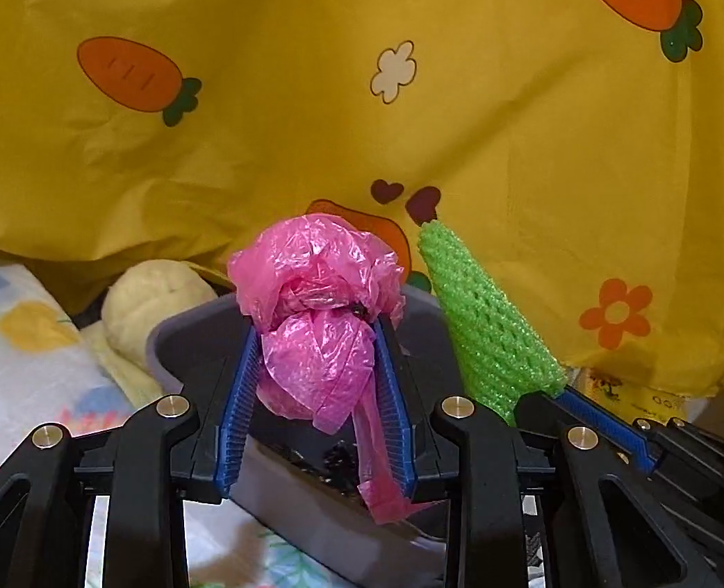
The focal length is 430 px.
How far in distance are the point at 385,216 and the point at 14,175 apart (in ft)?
1.35

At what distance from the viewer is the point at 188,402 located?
0.258 feet

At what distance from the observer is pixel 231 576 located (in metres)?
0.19

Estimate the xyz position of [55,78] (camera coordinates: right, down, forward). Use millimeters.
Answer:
(-319, -214, 312)

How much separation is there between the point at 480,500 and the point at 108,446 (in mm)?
65

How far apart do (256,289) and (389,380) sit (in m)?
0.04

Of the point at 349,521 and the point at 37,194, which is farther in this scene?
the point at 37,194

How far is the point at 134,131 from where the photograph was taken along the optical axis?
416 millimetres

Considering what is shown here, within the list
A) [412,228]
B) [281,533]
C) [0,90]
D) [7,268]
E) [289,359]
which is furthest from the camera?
[412,228]

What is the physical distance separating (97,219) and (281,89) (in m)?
0.28

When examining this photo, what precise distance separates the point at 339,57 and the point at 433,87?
0.402 feet

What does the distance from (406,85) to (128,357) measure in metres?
0.40

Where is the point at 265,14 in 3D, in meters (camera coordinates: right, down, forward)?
(-0.113, -0.340, 0.426)

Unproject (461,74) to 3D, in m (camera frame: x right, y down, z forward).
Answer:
(0.103, -0.210, 0.367)

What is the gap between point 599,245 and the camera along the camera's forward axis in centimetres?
37.7

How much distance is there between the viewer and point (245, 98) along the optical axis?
479 mm

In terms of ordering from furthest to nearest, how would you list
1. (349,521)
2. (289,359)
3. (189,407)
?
(349,521) → (289,359) → (189,407)

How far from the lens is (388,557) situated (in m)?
0.18

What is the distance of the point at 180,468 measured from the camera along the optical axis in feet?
0.21

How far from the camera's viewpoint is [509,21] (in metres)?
0.33

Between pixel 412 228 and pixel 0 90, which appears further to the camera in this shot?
pixel 412 228

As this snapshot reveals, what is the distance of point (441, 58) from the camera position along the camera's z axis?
36.9 centimetres

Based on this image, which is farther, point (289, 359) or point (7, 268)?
point (7, 268)
